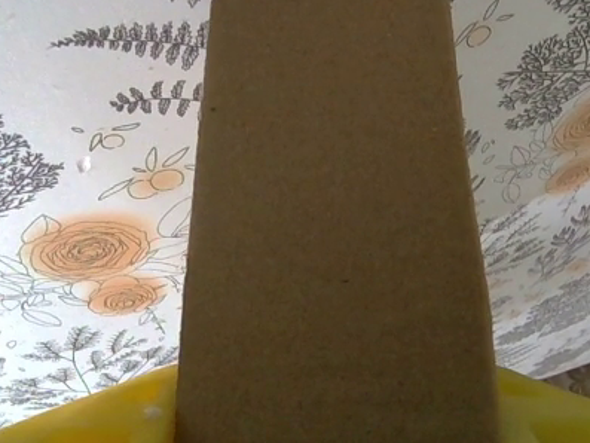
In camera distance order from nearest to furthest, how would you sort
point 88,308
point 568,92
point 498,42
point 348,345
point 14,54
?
point 348,345, point 14,54, point 498,42, point 568,92, point 88,308

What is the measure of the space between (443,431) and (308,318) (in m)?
0.021

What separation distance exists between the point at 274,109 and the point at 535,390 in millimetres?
54

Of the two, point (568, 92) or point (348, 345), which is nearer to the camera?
point (348, 345)

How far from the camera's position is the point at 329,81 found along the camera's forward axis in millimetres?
86

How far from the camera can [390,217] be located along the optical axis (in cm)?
7.8

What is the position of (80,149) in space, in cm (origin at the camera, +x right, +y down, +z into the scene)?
(-5.6, -1.9, 15.4)

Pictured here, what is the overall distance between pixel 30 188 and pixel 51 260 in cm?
4.2

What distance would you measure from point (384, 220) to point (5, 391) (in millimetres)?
263

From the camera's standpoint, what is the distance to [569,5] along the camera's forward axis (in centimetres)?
15.6

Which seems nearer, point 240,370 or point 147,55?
point 240,370

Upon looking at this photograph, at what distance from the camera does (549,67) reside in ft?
0.589

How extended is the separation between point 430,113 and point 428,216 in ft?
0.050

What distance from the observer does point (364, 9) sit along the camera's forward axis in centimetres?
8.9

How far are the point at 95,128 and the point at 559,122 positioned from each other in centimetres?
16.4

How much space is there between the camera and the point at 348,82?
0.281 ft

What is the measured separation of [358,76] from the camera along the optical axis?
8.6cm

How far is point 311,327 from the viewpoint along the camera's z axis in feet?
0.250

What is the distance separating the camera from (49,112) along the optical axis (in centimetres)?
14.0

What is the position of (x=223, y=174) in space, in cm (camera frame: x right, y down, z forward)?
(-1.0, -0.7, 8.6)

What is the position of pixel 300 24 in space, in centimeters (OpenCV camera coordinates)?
(0.1, -3.2, 9.1)

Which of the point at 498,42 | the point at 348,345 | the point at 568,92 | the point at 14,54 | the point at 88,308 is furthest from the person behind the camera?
the point at 88,308

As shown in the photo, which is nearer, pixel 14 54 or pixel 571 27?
pixel 14 54
